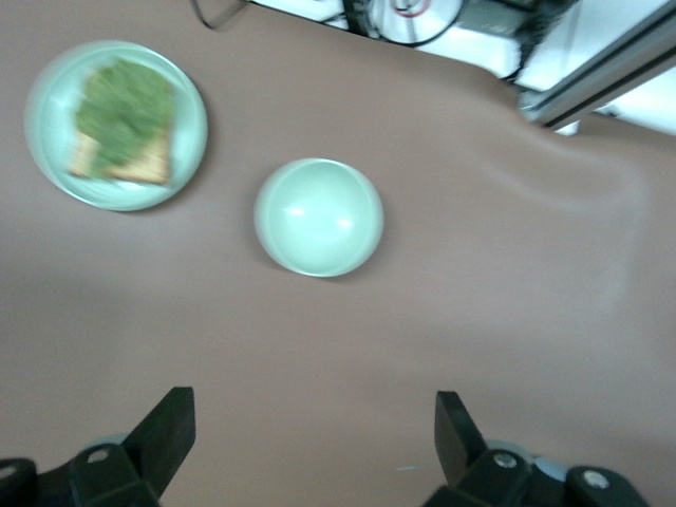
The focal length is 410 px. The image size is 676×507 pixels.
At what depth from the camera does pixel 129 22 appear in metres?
0.510

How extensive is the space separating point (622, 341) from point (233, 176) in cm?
55.9

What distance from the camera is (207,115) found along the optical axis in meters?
0.515

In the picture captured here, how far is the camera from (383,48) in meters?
0.533

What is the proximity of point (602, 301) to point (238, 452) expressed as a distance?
1.694 feet

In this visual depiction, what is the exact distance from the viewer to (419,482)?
0.524 meters

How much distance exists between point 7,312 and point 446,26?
2.145 feet

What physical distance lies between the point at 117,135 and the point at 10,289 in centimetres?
23.3

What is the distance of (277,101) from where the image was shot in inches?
20.55

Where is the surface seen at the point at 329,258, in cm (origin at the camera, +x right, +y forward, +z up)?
(-1.5, 50.1, 0.0)

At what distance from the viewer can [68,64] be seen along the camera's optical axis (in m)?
0.497

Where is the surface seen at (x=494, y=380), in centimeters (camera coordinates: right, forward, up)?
(20.1, 53.4, -16.1)

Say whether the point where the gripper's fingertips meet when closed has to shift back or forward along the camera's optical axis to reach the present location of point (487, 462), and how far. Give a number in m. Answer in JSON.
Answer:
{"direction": "back", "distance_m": 0.060}

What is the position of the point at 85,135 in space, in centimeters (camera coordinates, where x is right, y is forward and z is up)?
(-30.4, 48.1, 14.5)

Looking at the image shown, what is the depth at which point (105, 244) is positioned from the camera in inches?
19.83

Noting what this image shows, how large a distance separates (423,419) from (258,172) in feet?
1.248

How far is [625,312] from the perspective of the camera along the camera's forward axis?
0.548 meters

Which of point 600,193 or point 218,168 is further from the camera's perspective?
point 600,193

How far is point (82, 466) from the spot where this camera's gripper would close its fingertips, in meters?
0.084

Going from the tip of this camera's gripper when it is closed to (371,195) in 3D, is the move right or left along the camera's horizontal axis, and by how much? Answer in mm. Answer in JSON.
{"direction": "right", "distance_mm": 45}

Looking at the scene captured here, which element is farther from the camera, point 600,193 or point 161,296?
point 600,193

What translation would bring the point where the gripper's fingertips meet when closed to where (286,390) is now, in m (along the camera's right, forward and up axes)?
(-0.058, 0.351, -0.105)

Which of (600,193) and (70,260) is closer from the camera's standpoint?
(70,260)

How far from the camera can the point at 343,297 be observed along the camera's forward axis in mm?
523

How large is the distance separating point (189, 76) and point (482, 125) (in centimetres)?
38.3
